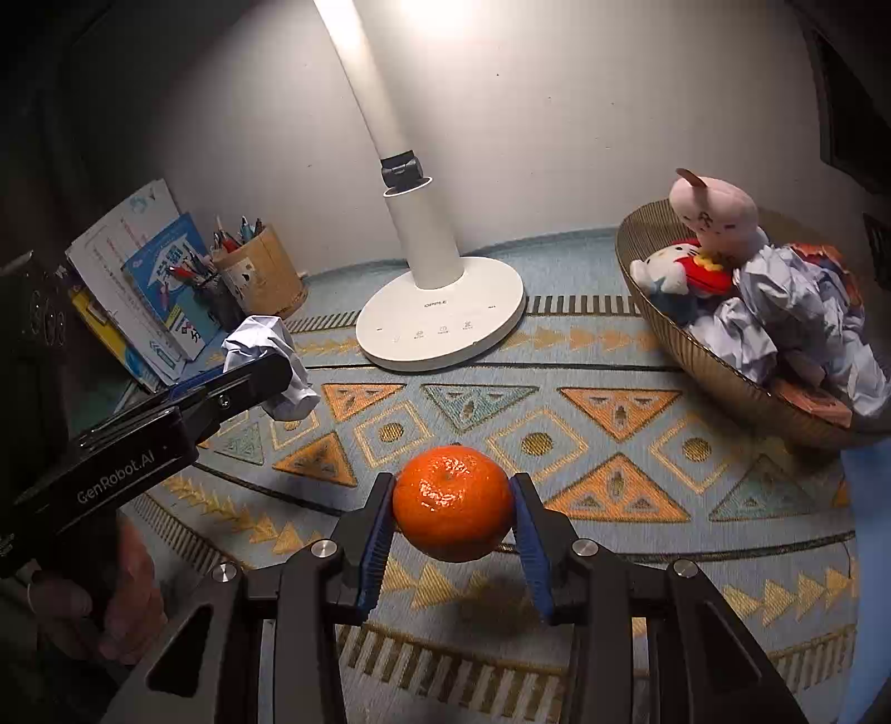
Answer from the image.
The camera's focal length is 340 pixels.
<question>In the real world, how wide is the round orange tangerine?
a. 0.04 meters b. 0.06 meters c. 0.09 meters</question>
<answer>a</answer>
